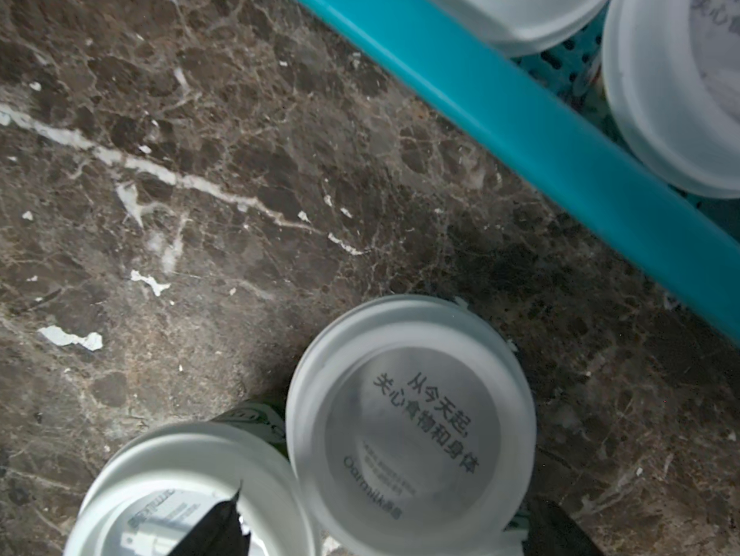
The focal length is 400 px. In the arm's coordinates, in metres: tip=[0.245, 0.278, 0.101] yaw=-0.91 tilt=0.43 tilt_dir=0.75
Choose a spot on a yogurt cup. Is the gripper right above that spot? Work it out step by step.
Yogurt cup: pixel (410, 406)
Spot straight below the gripper: (384, 472)
Gap right in the image ≈ 0.008 m
Gap up in the image ≈ 0.019 m
Image right, in the arm's axes = (cos(yaw), sin(yaw)) = (cos(-0.91), sin(-0.91)) = (0.614, -0.790)
Image up, in the arm's axes = (-sin(yaw), cos(yaw)) = (0.790, 0.614)
Move = gap right * image right + gap up * image up = 0.008 * (0.614, -0.790) + 0.019 * (0.790, 0.614) = (0.020, 0.005) m
Goal = tip + move = (0.245, 0.278) + (0.020, 0.005) = (0.265, 0.283) m
Length of the move = sqrt(0.020^2 + 0.005^2) = 0.021 m
Lined up (within 0.02 m)? 0.021 >= 0.02, so no
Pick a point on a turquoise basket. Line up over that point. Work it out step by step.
Turquoise basket: pixel (547, 145)
Spot straight below the gripper: (384, 472)
Gap right in the image ≈ 0.031 m
Gap up in the image ≈ 0.076 m
Image right, in the arm's axes = (cos(yaw), sin(yaw)) = (cos(-0.91), sin(-0.91)) = (0.614, -0.790)
Image up, in the arm's axes = (-sin(yaw), cos(yaw)) = (0.790, 0.614)
Move = gap right * image right + gap up * image up = 0.031 * (0.614, -0.790) + 0.076 * (0.790, 0.614) = (0.079, 0.022) m
Goal = tip + move = (0.245, 0.278) + (0.079, 0.022) = (0.324, 0.300) m
Length of the move = sqrt(0.079^2 + 0.022^2) = 0.082 m
Lined up to begin with (within 0.02 m)? 0.082 >= 0.02, so no
